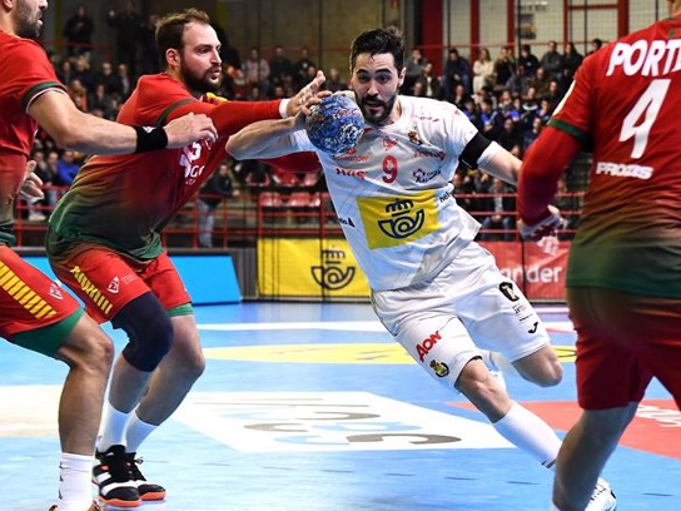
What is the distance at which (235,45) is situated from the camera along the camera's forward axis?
110 feet

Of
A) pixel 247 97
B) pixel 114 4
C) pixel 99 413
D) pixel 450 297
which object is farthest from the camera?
pixel 114 4

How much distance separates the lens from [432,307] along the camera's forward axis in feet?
20.6

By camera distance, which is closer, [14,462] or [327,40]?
[14,462]

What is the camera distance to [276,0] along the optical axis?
109ft

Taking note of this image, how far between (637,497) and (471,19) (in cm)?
2765

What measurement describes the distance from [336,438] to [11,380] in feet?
14.7

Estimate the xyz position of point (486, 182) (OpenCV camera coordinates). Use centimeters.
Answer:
(266, -133, 2381)

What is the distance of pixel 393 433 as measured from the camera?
8129mm

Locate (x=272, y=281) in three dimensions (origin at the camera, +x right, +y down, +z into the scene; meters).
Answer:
(-1.24, 0.47, 23.69)

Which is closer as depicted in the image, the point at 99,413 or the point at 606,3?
the point at 99,413

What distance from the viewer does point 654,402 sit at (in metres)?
9.56

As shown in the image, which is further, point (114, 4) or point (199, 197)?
point (114, 4)

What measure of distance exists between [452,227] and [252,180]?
68.7 ft

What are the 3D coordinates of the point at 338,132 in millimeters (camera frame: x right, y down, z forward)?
(-8, -553, 5855)

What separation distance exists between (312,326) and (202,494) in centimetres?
1113

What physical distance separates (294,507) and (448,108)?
210 centimetres

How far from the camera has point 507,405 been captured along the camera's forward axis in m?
5.91

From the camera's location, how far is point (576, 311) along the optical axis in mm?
4274

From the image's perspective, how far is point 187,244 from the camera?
25.9 metres

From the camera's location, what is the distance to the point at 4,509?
19.7ft

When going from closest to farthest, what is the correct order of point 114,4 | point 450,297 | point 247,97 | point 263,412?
1. point 450,297
2. point 263,412
3. point 247,97
4. point 114,4

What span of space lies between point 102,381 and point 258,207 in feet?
61.5
